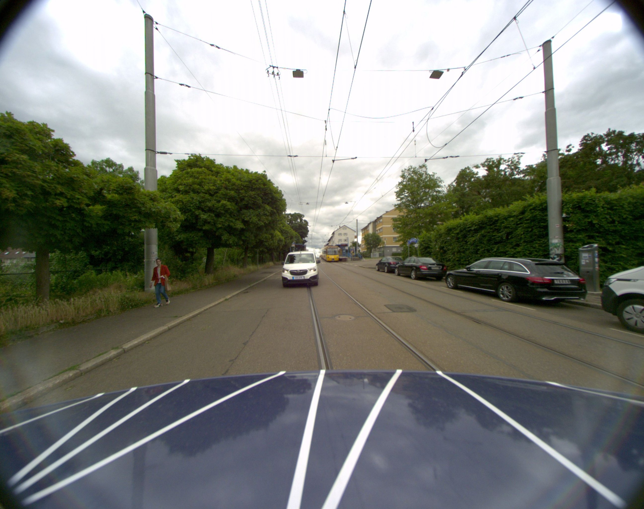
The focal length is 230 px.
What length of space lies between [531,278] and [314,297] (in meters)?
6.91

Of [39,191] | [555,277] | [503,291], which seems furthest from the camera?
[503,291]

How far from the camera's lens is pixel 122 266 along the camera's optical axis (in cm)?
1628

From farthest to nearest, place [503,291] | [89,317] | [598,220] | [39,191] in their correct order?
1. [598,220]
2. [503,291]
3. [89,317]
4. [39,191]

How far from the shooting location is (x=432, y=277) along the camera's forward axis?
15.0 m

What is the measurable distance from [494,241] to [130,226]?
16051 millimetres

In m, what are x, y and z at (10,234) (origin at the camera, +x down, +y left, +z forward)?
(-0.43, 5.86, 4.23)

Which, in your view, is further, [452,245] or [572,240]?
[452,245]

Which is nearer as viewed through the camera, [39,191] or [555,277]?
[39,191]

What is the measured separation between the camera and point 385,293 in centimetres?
917

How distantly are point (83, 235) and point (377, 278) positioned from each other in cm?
1285

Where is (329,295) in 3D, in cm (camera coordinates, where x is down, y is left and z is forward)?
(157, -27, 933)

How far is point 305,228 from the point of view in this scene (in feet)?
254

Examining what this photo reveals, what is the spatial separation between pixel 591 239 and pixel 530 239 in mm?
1871

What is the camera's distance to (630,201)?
8.53 m

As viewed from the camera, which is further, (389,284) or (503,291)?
(389,284)

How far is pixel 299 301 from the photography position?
818 cm

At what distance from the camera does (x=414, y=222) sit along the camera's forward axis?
2822 centimetres

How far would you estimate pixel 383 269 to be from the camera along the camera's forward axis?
20137mm

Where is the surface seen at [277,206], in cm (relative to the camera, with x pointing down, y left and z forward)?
(-280, 253, 1251)

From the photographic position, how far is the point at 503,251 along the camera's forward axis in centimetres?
1217

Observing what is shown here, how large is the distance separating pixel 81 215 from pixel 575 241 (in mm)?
15444

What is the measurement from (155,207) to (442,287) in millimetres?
11459
